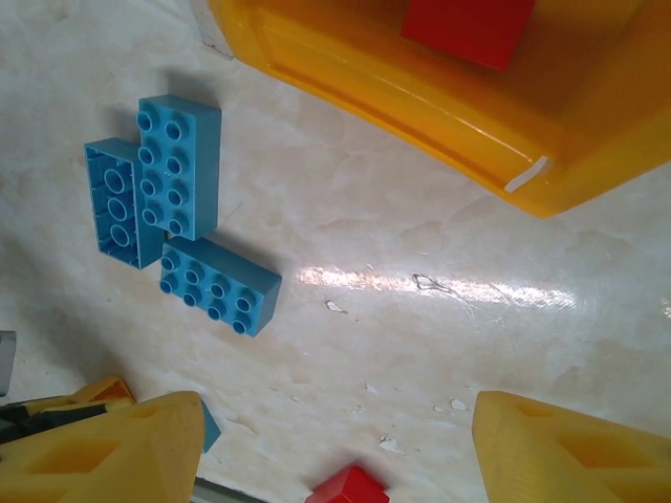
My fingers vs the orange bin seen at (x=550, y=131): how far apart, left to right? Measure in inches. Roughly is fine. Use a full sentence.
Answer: Seen from the wrist camera, the orange bin seen at (x=550, y=131) is offset from the fingertips by 2 inches right.
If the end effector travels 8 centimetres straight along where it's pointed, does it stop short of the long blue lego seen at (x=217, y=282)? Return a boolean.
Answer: true
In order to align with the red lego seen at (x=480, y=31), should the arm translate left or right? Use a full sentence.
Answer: The side of the gripper that the red lego seen at (x=480, y=31) is on is the right.
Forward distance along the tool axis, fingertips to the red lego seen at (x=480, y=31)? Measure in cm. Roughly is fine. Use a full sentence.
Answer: For the fingertips to be even with the red lego seen at (x=480, y=31), the arm must advance 6 centimetres.
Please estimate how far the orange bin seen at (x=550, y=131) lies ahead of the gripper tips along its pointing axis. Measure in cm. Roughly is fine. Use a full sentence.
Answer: The axial distance from the jaws to the orange bin seen at (x=550, y=131) is 5 centimetres.
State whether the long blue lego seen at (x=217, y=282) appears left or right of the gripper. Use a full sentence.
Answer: In this image, the long blue lego seen at (x=217, y=282) sits on the gripper's left.
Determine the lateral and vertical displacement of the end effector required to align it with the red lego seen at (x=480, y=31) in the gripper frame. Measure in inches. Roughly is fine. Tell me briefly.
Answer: It's 2 inches right and 3 inches up.
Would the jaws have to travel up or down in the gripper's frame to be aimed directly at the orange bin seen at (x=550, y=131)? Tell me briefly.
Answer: Go up.
